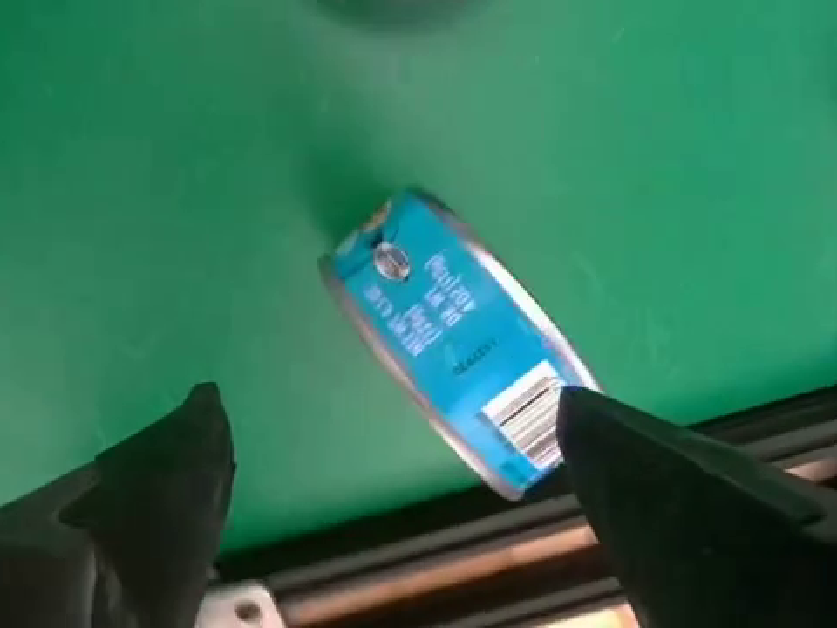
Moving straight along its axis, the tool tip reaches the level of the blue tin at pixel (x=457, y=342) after 0.7 inches.
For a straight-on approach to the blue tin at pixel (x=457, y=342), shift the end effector 0.5 inches to the right and 0.3 inches up.
